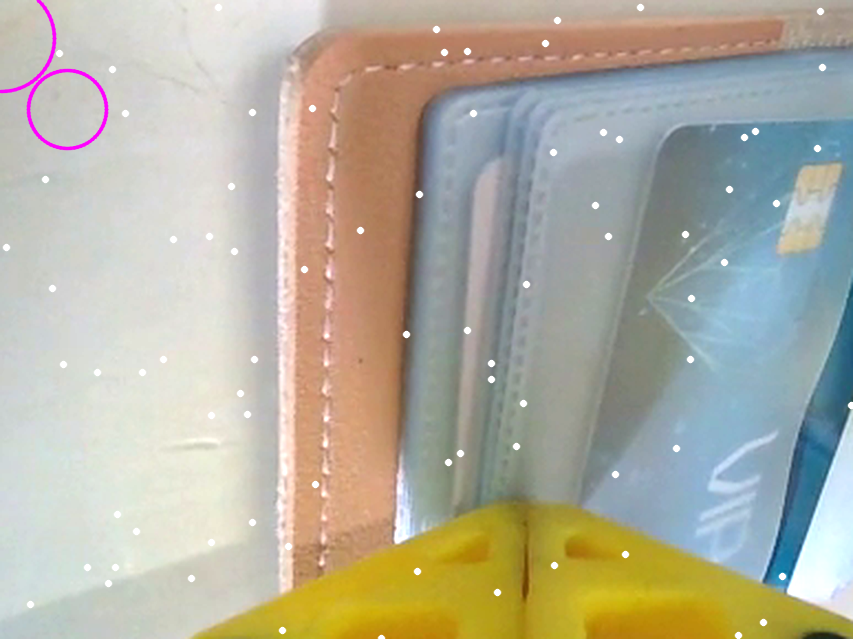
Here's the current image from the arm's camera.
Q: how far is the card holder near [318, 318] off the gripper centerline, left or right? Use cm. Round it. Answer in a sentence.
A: The side offset from the fingertips to the card holder near [318, 318] works out to 2 cm to the left.
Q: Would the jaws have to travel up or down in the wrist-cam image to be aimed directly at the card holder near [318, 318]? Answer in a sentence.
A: Pointing the TCP at the card holder near [318, 318] means moving it in the image up.
